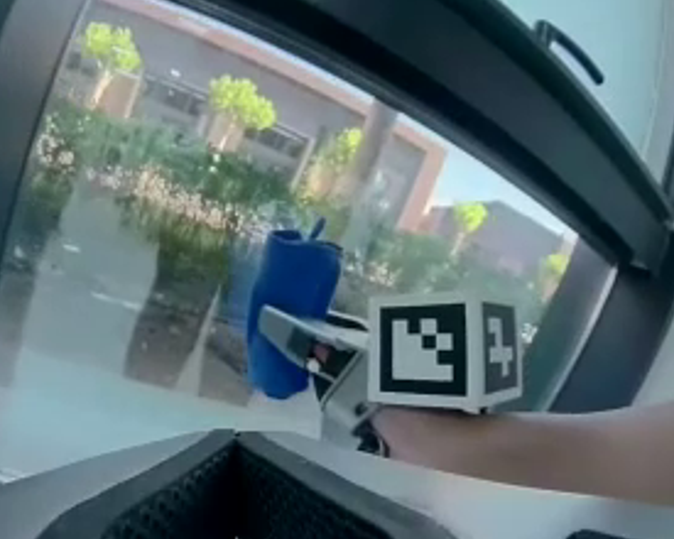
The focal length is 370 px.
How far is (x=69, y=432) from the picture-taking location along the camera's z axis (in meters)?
0.338

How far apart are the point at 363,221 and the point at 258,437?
0.351m

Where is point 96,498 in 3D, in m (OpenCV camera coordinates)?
(-0.045, 0.048, 0.057)

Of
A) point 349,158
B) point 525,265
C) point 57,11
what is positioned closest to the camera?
point 57,11

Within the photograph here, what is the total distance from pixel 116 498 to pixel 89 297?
0.325 metres

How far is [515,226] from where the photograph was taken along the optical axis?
542mm

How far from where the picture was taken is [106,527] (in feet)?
0.163

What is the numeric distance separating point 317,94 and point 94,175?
0.776 feet

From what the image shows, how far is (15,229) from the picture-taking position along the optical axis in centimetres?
25.3

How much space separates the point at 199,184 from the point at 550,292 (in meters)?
0.590

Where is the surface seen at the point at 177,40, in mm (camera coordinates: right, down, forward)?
(-136, -214, 283)

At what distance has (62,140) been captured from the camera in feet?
0.851

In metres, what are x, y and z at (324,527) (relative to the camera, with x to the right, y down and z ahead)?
(0.000, 0.055, 0.072)

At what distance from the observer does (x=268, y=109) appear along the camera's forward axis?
34.3 centimetres

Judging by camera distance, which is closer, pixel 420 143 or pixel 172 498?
pixel 172 498

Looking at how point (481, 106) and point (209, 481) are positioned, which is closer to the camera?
point (209, 481)

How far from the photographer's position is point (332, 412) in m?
0.240

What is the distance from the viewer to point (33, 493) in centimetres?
5.3

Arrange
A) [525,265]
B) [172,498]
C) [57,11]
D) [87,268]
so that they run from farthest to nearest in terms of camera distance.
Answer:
[525,265], [87,268], [57,11], [172,498]

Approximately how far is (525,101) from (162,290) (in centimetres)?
41.4

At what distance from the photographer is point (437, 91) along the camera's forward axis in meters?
0.327

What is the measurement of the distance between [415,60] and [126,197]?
11.23 inches

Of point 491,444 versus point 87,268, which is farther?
point 87,268
